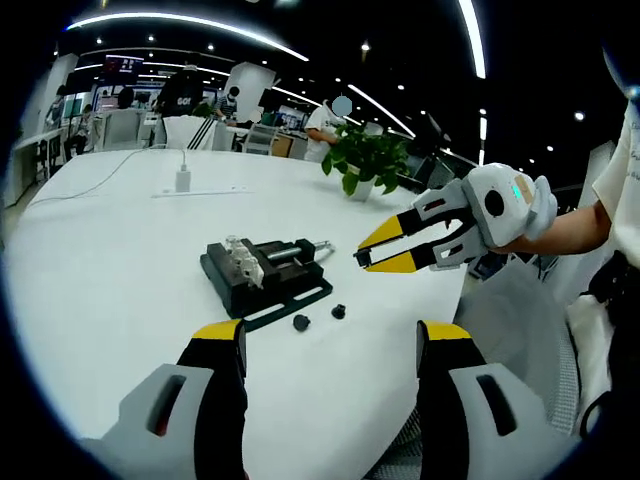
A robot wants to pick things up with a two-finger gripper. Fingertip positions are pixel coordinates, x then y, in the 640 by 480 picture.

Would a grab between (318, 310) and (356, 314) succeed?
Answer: Yes

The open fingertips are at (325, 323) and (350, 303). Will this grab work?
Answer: Yes

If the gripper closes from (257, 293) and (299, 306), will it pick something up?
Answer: No

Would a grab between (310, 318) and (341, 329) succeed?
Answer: No

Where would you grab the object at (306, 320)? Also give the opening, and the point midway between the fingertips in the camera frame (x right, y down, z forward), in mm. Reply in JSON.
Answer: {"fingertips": [[283, 318], [317, 331]], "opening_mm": 40, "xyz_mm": [-32, 105, 223]}

